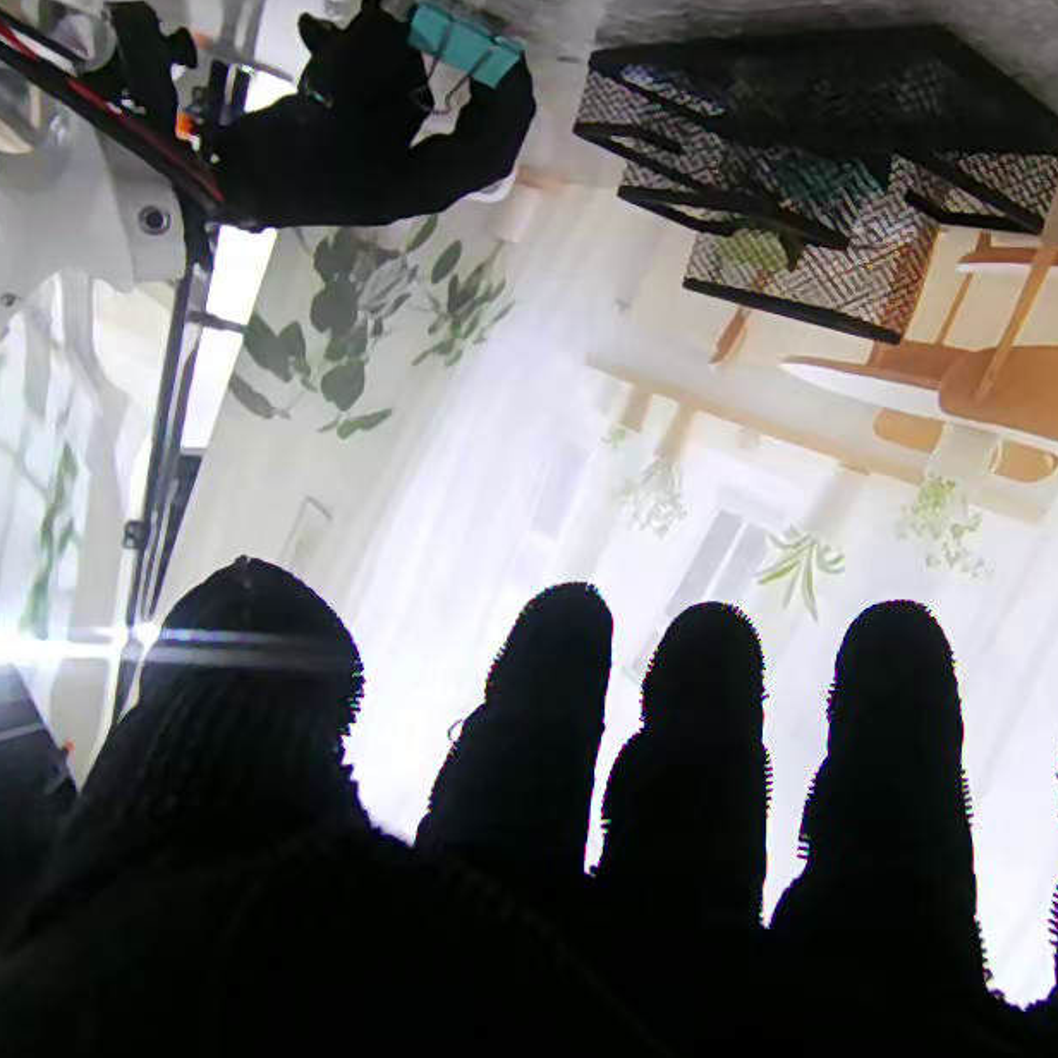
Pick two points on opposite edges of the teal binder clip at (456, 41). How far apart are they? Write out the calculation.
Actual size ≈ 5.3 cm
Endpoints: (410, 20), (512, 68)
Apparent size = sqrt((512 - 410)^2 + (68 - 20)^2) = 113 px
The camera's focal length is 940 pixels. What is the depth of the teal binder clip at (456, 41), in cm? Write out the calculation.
Distance = focal length * actual size / apparent size = 940 * 5.3 / 113 = 44.1 cm
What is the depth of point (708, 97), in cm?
41.1
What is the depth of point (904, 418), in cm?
63.1
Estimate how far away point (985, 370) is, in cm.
59.6
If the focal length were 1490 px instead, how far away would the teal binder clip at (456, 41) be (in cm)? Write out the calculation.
Distance = focal length * actual size / apparent size = 1490 * 5.3 / 113 = 69.9 cm
